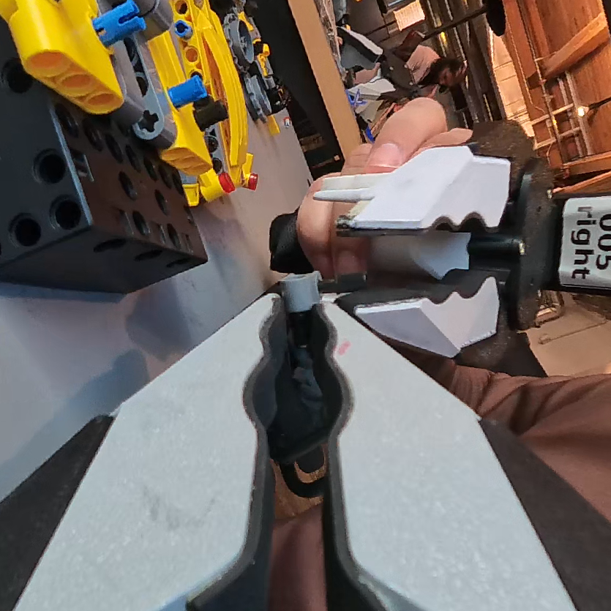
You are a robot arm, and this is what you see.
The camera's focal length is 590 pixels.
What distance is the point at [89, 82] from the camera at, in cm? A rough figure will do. 10 cm
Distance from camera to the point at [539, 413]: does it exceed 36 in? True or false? false
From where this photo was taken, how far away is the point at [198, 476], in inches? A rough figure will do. 3 in
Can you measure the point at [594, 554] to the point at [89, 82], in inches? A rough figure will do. 4 in
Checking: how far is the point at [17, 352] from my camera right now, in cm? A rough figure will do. 11 cm
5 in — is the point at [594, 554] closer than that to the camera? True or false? true
